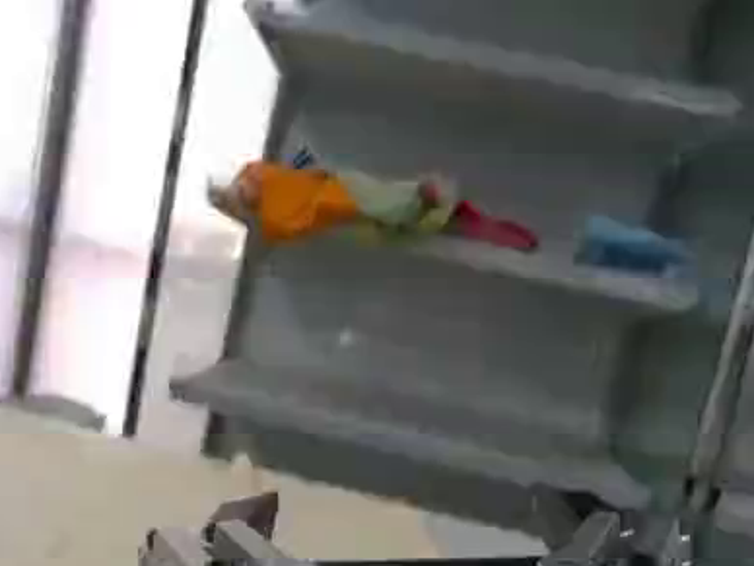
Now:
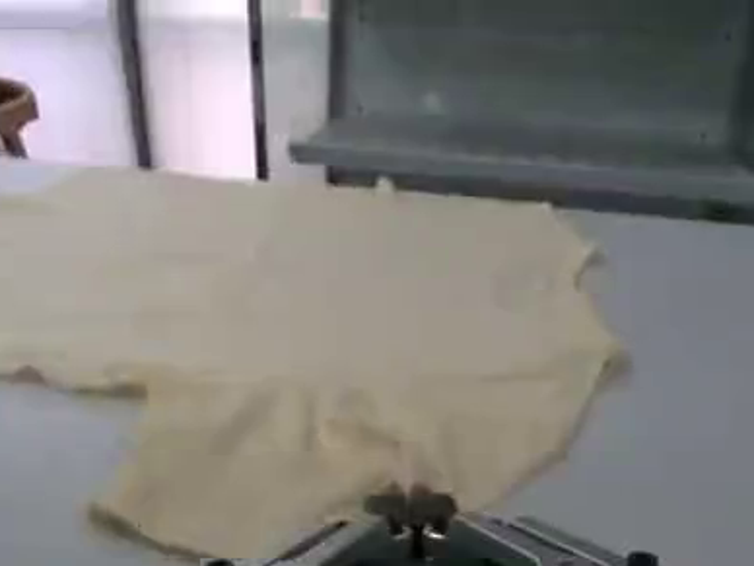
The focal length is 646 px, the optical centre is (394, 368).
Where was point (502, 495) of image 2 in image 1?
out of view
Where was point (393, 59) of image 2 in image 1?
[296, 312]
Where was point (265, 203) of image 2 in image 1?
[98, 466]
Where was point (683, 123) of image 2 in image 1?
[561, 413]
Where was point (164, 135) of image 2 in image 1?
[49, 343]
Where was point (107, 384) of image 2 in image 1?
out of view
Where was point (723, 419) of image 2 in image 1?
out of view
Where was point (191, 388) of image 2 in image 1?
out of view
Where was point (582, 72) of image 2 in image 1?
[471, 354]
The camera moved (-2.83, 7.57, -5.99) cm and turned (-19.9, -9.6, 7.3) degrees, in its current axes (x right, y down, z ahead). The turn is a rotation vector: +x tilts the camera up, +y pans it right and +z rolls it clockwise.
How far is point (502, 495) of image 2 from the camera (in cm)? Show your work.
In image 1: out of view, so can't triangulate
Estimated depth ≈ 27.2 cm
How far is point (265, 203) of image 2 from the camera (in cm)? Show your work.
In image 1: (98, 466)
Lens distortion: small
Without the rotation = (98, 466) rotated by (19.9, 9.6, -7.3) degrees = (221, 269)
Disparity in y = 269 − 203 = 66 px
Pixels from centre = 269 − 368 = -99 px
Depth = (focal length × move down − pixels from centre × move ahead) ÷ disparity = (646 × 7.57 − (-99) × (-5.99)) ÷ 66 = (4890.22 − 593.01) ÷ 66 = 4297.21 ÷ 66 = 65.1 cm
